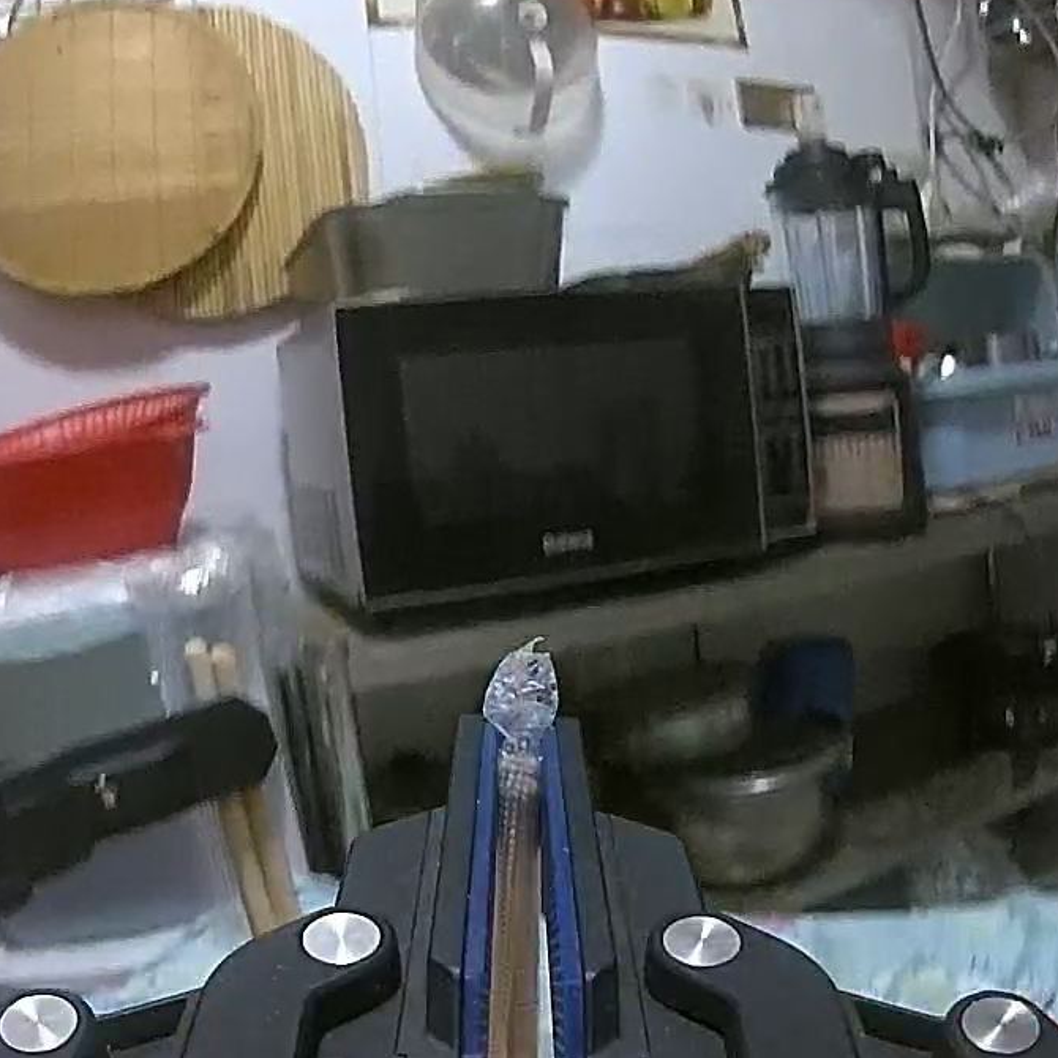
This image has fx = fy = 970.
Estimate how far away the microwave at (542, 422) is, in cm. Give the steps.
Physical span ≈ 25.8 cm
Edge pixels: (532, 293), (557, 589)
Span in the image = √((557 − 532)² + (589 − 293)²) = 297 px
Distance from the camera = focal length × physical span ÷ span in the image = 970 × 25.8 ÷ 297 = 84.3 cm
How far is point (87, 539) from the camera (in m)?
0.767
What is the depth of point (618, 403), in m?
0.858
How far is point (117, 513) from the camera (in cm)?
78.2
